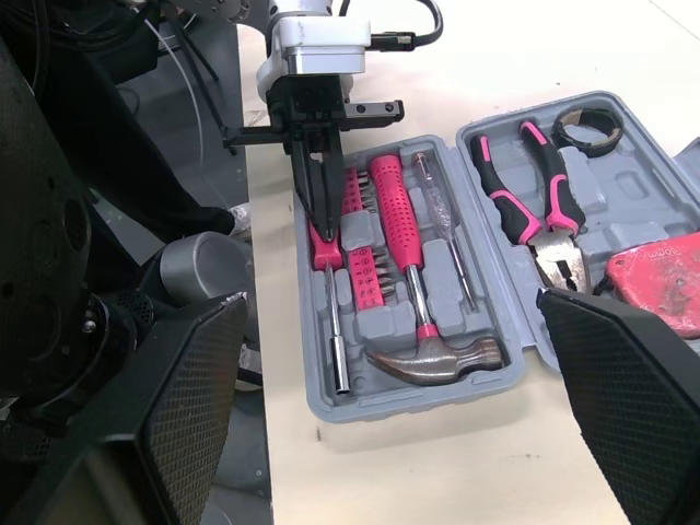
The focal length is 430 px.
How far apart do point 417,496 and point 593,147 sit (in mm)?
251

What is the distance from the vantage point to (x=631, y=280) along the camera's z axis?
231 millimetres

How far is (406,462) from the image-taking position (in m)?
0.225

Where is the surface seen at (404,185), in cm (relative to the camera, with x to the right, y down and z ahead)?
(3.9, -5.6, 31.1)

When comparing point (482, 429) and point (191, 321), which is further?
point (482, 429)

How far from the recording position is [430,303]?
0.255m

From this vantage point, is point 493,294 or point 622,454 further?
point 493,294

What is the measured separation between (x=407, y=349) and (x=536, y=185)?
14.4cm

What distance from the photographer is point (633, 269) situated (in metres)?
0.234

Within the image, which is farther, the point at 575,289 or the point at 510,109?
the point at 510,109

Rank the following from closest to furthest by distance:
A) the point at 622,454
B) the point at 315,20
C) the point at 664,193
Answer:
1. the point at 622,454
2. the point at 315,20
3. the point at 664,193

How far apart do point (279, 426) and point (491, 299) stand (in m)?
0.143

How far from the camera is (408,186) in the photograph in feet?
1.031

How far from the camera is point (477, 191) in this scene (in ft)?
0.950

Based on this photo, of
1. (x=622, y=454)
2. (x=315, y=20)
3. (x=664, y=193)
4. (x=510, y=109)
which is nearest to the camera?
(x=622, y=454)

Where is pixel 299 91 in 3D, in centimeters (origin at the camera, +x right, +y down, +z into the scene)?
(-3.3, -10.8, 27.0)

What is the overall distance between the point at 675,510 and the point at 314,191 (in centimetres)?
24.7

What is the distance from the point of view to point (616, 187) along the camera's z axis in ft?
0.907

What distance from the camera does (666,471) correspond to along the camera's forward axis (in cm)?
6.1

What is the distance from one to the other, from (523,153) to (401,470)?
22.8cm

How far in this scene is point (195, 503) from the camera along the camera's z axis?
6.8cm

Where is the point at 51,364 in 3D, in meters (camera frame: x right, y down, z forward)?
(-0.173, 0.059, 0.245)
